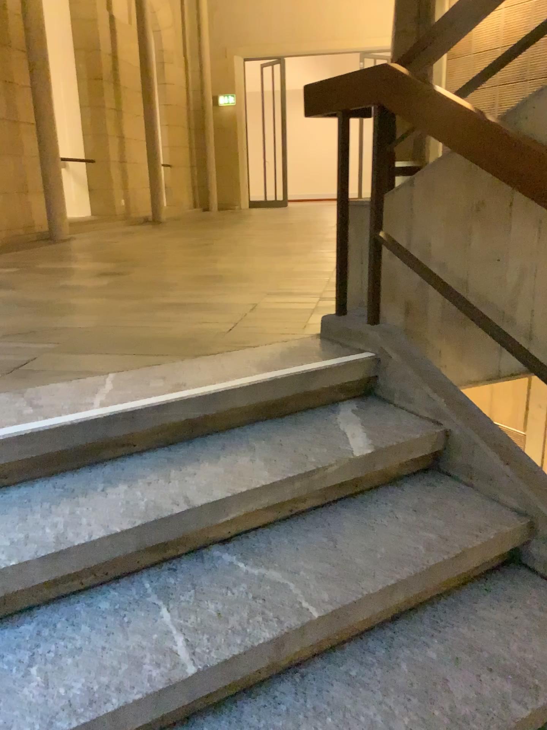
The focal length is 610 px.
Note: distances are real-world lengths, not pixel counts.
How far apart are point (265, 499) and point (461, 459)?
0.66 meters

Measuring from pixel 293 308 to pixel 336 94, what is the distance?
101 cm

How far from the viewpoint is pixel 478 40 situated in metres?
4.43

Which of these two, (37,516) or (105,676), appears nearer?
(105,676)

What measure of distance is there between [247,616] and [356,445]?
25.0 inches

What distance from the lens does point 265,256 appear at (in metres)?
4.44

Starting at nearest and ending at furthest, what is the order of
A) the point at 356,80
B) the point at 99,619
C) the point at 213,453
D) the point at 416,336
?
the point at 99,619 → the point at 213,453 → the point at 356,80 → the point at 416,336

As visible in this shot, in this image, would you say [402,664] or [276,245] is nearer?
[402,664]

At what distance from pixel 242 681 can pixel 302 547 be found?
353 mm

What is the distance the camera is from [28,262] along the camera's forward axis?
466cm

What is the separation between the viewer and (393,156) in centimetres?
204

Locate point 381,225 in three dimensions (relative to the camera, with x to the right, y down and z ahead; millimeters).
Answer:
(383, -460, 2123)

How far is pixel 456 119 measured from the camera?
1743mm

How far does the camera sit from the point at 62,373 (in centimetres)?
198

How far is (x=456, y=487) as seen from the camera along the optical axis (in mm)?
1832

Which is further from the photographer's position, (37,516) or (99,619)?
(37,516)

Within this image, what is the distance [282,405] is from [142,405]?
18.7 inches

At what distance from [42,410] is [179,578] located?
60cm

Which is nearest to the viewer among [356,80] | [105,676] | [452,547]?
[105,676]

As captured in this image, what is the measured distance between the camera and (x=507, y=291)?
6.19 feet

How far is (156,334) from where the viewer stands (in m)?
2.46

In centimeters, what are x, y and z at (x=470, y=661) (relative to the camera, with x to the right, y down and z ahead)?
(45, 69, 137)

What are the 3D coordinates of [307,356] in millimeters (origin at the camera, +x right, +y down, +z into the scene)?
(123, -2, 2104)
